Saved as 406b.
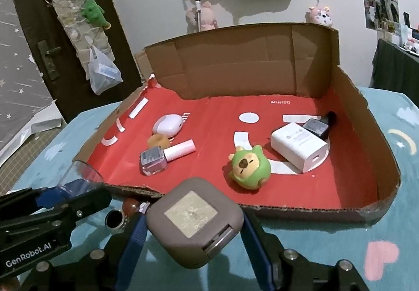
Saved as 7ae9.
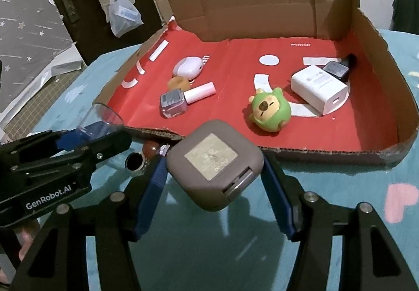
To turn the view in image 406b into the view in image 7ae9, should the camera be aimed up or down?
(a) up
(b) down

(b) down

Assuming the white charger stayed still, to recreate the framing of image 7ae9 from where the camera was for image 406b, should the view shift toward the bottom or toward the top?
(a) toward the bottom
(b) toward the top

(a) toward the bottom

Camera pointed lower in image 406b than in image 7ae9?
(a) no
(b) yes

(a) no

